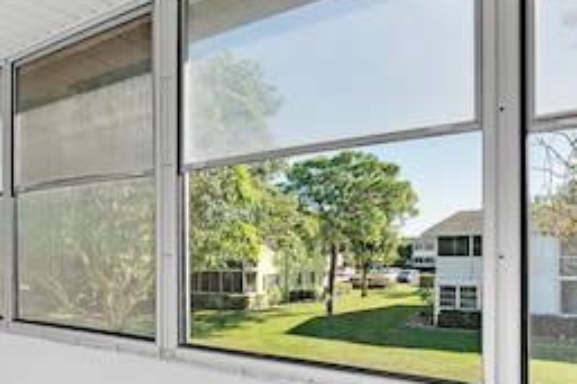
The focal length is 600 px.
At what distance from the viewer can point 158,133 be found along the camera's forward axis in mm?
2501

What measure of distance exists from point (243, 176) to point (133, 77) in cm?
74

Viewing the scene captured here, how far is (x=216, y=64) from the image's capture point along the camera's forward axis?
7.82 feet

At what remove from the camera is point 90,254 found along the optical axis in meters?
2.85

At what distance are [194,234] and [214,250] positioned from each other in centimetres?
11

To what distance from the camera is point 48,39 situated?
303 centimetres

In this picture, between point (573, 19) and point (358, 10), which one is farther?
point (358, 10)

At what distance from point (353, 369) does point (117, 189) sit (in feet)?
4.64

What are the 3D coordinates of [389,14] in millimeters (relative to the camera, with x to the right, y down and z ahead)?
(308, -555, 1942)

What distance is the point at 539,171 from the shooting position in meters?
1.63

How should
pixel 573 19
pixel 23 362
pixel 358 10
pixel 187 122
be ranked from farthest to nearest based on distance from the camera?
1. pixel 23 362
2. pixel 187 122
3. pixel 358 10
4. pixel 573 19

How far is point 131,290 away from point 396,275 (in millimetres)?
1264

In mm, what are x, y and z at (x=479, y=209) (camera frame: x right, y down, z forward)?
(529, 54, 1734)

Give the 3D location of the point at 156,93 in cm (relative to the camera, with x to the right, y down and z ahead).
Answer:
(-57, -42, 253)

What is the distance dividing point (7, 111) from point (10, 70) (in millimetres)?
231

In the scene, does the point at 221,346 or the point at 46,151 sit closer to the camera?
the point at 221,346

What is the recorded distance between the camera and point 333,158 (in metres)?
2.15

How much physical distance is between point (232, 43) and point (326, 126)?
0.58 meters

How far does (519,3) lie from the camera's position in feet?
5.41

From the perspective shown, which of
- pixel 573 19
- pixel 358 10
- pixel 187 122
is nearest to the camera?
pixel 573 19

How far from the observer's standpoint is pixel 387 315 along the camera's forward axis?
1994 mm

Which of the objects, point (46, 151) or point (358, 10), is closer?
point (358, 10)

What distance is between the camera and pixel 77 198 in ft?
9.55
